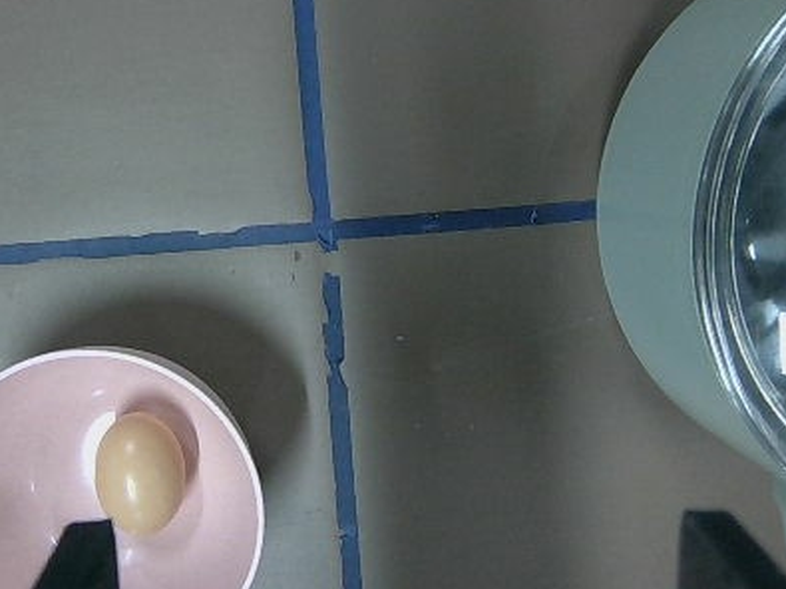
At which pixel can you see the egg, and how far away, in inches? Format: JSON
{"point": [140, 474], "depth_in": 17.0}
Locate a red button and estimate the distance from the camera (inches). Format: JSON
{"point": null, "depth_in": null}
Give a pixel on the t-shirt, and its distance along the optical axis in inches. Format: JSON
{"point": null, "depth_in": null}
